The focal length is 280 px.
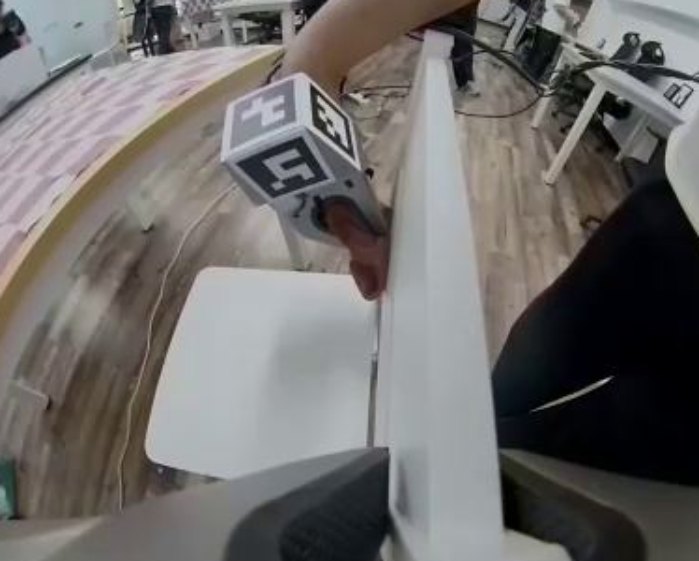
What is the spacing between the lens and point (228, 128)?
0.643 feet

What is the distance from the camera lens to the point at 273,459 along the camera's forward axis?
0.402 m

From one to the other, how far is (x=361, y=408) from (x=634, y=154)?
2950 millimetres

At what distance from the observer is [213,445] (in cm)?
41.7

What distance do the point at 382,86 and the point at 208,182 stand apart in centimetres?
150.8

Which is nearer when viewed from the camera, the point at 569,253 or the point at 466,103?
the point at 569,253

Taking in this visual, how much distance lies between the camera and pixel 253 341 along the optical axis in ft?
1.731

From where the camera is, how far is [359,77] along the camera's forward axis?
2.221m

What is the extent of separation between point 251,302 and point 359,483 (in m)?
0.544

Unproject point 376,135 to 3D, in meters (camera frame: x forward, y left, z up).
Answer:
(1.659, -0.135, 0.890)

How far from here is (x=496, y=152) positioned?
1635mm

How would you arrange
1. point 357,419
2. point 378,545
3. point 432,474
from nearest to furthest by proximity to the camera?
point 432,474 → point 378,545 → point 357,419

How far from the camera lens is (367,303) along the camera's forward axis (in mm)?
565

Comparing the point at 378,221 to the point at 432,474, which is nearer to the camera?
the point at 432,474

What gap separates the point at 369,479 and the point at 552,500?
0.055m

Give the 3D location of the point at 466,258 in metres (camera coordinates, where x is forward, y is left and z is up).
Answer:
(0.077, -0.033, 0.007)

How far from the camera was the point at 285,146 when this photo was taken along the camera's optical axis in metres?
0.187

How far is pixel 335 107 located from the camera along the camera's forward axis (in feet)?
0.730

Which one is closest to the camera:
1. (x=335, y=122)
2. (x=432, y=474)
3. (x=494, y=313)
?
(x=432, y=474)

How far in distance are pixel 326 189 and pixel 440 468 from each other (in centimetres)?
26.4

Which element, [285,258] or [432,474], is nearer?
[432,474]

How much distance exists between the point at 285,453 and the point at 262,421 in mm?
66

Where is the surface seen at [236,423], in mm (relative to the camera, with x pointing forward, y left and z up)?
(440, 199, -231)
